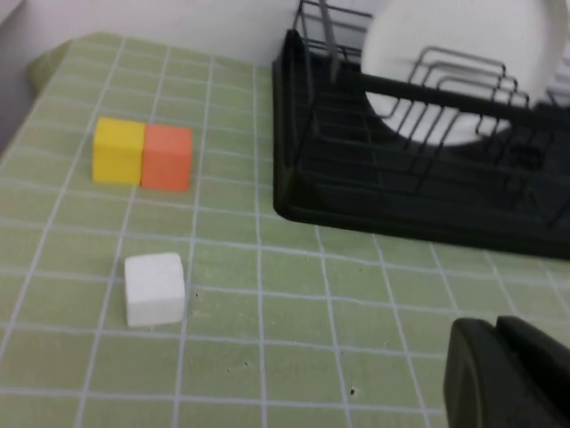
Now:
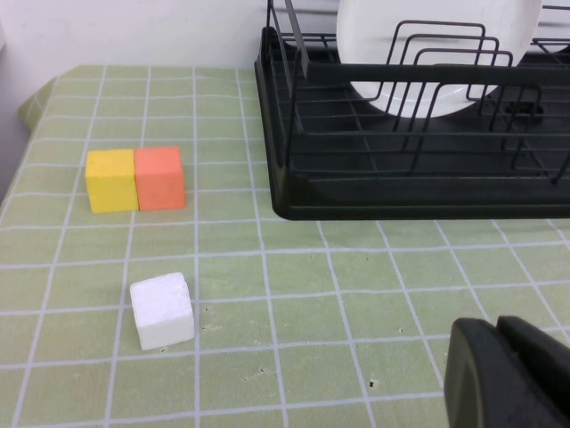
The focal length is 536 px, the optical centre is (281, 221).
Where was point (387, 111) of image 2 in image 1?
[398, 132]
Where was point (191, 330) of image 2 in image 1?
[180, 313]
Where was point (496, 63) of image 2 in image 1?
[513, 102]
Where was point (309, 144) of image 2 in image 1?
[318, 148]
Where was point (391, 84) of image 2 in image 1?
[408, 104]
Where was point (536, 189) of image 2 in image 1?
[532, 229]
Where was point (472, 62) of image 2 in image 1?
[489, 98]
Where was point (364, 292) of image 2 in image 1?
[354, 302]
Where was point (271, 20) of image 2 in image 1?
[298, 24]
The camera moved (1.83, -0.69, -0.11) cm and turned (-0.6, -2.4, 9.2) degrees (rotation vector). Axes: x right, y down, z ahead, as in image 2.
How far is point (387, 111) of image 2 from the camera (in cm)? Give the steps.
Same point in image 1: (398, 132)
Lens distortion: small
Without the rotation = (398, 132) rotated by (0.6, 2.4, -9.2) degrees = (405, 106)
Shift in x = 405 - 387 = 18 px
Pixels from centre = 405 - 281 = 124 px
Depth = (focal length * move right - pixels from centre * move ahead) / shift = (536 * 1.83 - 124 * (-0.11)) / 18 = (980.88 - (-13.64)) / 18 = 994.52 / 18 = 55.3 cm
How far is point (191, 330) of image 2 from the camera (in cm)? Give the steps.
Same point in image 1: (180, 313)
Lens distortion: small
Without the rotation = (180, 313) rotated by (0.6, 2.4, -9.2) degrees = (219, 320)
Shift in x = 219 - 191 = 28 px
Pixels from centre = 219 - 281 = -62 px
Depth = (focal length * move right - pixels from centre * move ahead) / shift = (536 * 1.83 - (-62) * (-0.11)) / 28 = (980.88 - 6.82) / 28 = 974.06 / 28 = 34.8 cm
